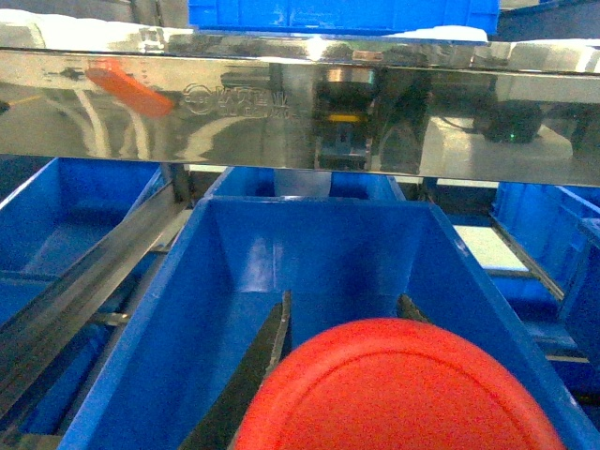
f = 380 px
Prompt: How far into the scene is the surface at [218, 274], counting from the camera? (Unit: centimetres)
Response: 58.1 cm

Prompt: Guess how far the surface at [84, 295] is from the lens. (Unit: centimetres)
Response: 62.8 cm

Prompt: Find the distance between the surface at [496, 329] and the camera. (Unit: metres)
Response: 0.359 m

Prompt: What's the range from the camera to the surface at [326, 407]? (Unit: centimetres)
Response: 6.0 cm

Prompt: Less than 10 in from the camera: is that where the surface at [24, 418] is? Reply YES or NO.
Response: NO

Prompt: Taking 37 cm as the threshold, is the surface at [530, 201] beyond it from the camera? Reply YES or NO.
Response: YES

